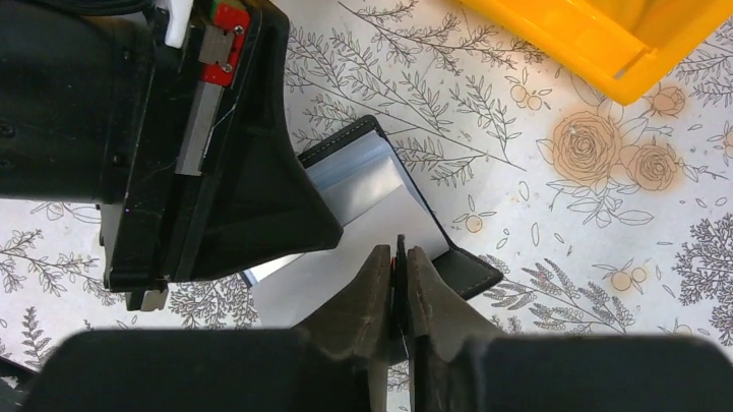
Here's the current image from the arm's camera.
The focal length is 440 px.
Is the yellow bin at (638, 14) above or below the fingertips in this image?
Above.
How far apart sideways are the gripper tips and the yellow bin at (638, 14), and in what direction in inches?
5.4 in right.
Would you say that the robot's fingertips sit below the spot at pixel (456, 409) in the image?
No.
